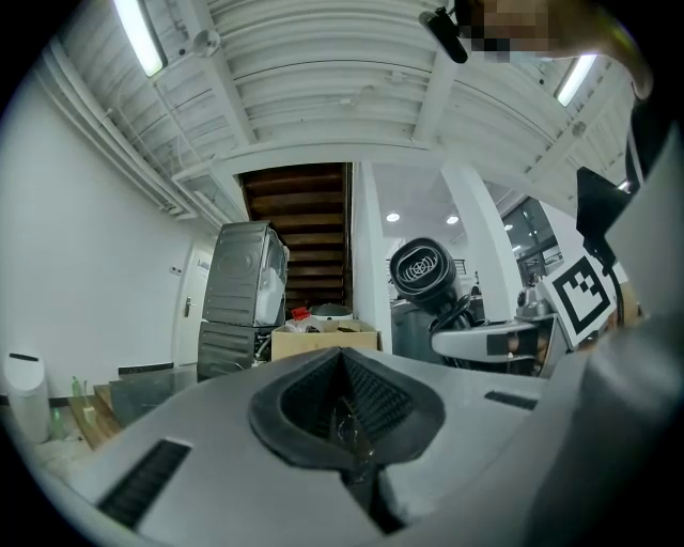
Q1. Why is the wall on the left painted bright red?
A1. It isn't red; it's white.

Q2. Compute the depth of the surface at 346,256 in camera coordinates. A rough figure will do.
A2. 2.3 m

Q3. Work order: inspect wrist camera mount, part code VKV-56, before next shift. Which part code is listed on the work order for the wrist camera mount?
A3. The part code listed is VKV-56.

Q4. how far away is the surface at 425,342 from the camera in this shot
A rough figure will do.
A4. 1.0 m

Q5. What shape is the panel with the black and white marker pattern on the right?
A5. It is a flat square, seen tilted at an angle.

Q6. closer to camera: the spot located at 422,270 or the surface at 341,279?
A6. the spot located at 422,270

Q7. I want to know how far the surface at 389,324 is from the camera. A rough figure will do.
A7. 0.9 m

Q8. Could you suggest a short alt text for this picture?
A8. Fisheye view of a robot gripper in a white-walled workshop

